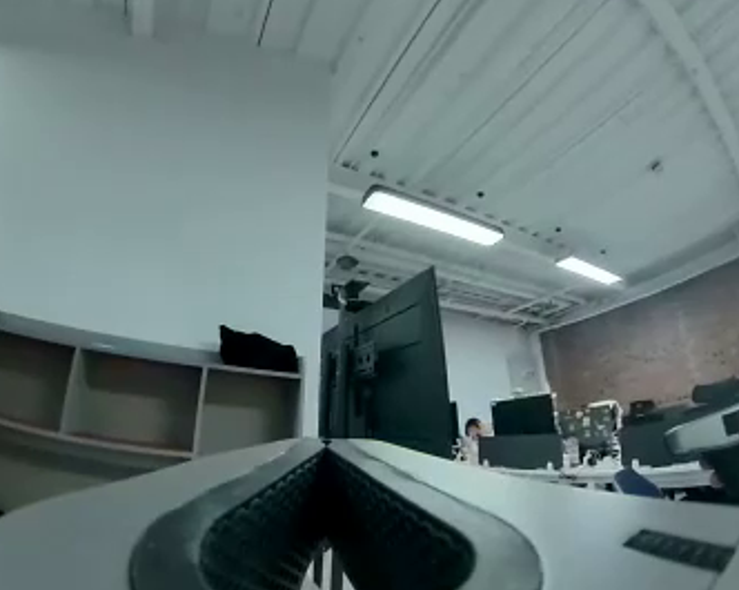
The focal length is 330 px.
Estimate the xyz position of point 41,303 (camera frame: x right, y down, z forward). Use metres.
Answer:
(-0.864, 0.039, 0.646)

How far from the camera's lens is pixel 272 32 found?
1334 mm

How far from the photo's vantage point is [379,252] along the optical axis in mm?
3196

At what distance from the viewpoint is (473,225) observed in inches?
90.96

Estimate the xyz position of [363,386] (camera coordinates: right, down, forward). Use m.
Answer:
(-0.020, 0.403, 1.464)

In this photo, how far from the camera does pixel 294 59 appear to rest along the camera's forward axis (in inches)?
58.11

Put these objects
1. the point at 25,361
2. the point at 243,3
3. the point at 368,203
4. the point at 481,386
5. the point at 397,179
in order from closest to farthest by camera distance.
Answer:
the point at 25,361 → the point at 243,3 → the point at 368,203 → the point at 397,179 → the point at 481,386

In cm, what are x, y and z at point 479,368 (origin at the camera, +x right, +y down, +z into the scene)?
(160.8, 107.1, 482.3)

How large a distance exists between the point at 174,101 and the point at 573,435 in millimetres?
2987

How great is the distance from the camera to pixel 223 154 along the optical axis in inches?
42.39

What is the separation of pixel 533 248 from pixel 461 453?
207.4 centimetres

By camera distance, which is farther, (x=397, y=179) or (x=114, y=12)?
(x=397, y=179)

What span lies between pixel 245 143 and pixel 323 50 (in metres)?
0.799

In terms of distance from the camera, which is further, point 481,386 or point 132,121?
point 481,386

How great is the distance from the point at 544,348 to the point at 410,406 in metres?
5.074

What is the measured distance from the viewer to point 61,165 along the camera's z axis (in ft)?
2.479

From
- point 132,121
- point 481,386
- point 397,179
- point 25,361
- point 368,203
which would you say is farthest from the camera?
point 481,386

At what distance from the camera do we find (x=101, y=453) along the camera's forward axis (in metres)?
0.634

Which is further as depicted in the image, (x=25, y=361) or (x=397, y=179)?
(x=397, y=179)

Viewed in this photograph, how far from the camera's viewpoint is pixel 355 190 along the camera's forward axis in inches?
90.15

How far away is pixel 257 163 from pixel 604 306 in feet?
17.230

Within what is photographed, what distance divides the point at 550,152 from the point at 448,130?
0.829 metres

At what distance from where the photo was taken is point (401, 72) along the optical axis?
1.623 m
